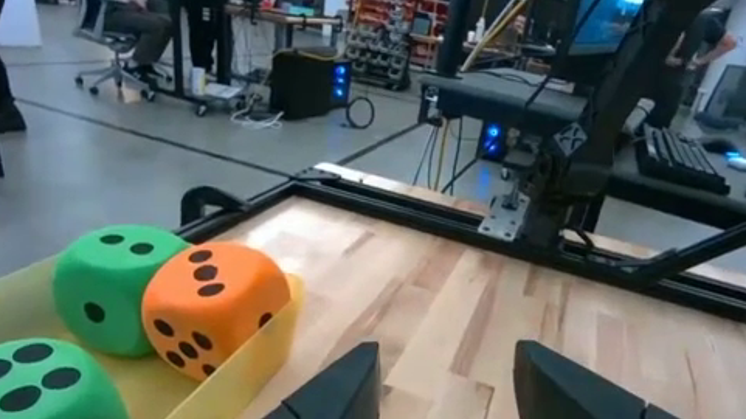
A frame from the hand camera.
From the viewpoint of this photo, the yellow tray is 27.8 centimeters away.
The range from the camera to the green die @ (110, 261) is 36.2 centimeters.
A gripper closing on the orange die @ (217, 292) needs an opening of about 10.0 centimeters.
